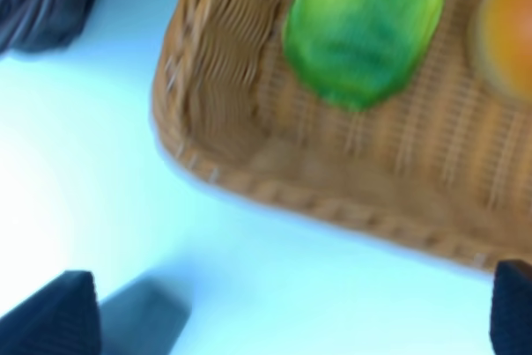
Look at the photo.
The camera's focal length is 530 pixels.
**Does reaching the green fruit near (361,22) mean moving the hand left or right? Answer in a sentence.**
In the photo, the green fruit near (361,22) is found to the right of the gripper.

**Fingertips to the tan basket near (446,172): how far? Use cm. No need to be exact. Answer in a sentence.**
The tan basket near (446,172) is located 17 centimeters from the end effector's fingertips.

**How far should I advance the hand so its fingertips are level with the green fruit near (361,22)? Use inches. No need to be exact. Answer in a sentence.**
Only counting the approach direction, the green fruit near (361,22) is forward of the fingertip plane by 5 inches.

